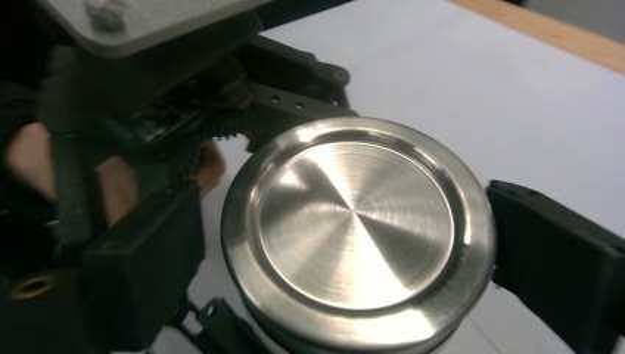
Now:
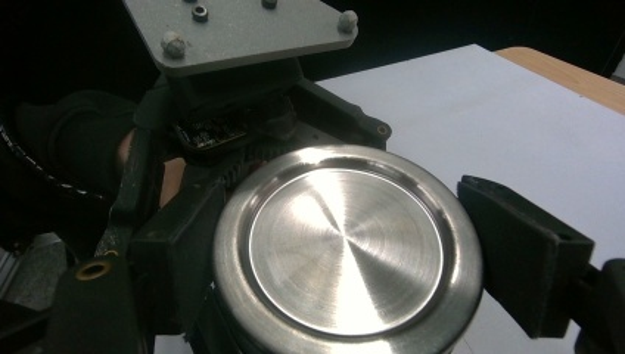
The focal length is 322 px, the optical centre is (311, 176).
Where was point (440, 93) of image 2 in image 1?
[378, 37]
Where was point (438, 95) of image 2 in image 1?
[377, 39]
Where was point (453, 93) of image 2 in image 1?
[391, 36]
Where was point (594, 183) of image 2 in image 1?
[530, 111]
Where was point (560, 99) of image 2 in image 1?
[491, 33]
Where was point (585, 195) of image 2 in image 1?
[524, 123]
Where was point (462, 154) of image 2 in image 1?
[408, 97]
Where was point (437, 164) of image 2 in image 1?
[386, 111]
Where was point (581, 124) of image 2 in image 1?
[512, 56]
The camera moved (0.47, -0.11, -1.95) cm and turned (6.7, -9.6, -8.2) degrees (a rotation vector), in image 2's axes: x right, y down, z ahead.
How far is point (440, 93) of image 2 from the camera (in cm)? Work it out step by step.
In image 1: (378, 37)
Lens distortion: small
Corrected for the turn = (378, 37) rotated by (-6.7, 9.6, 8.2) degrees = (450, 88)
Disparity in x = 450 - 440 = 10 px
Pixels from centre = 450 - 311 = 139 px
Depth = (focal length * move right - pixels from centre * move ahead) / disparity = (322 * 0.47 - 139 * (-1.95)) / 10 = (151.34 - (-271.05)) / 10 = 422.39 / 10 = 42.2 cm
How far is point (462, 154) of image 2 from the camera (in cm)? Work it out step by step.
In image 1: (408, 97)
Lens distortion: small
Corrected for the turn = (408, 97) rotated by (-6.7, 9.6, 8.2) degrees = (476, 151)
Disparity in x = 476 - 462 = 14 px
Pixels from centre = 476 - 311 = 165 px
Depth = (focal length * move right - pixels from centre * move ahead) / disparity = (322 * 0.47 - 165 * (-1.95)) / 14 = (151.34 - (-321.75)) / 14 = 473.09 / 14 = 33.8 cm
